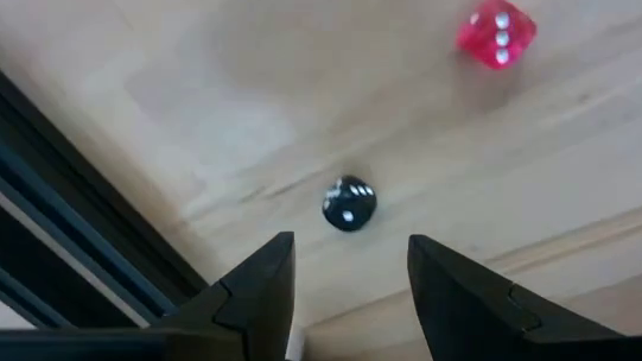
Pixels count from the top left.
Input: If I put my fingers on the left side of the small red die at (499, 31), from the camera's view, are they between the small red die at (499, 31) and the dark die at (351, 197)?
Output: yes
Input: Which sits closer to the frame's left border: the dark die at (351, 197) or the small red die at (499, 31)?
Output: the dark die
